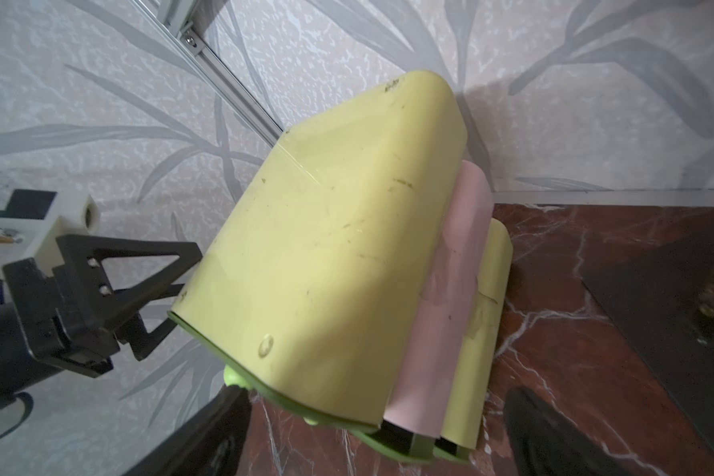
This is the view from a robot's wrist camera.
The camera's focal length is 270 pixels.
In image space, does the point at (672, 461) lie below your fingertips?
yes
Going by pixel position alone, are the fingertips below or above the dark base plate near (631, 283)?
below
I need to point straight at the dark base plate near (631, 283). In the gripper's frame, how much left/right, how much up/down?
right by 23.0cm, then down by 5.2cm
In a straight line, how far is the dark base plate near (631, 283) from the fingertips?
~27.6cm
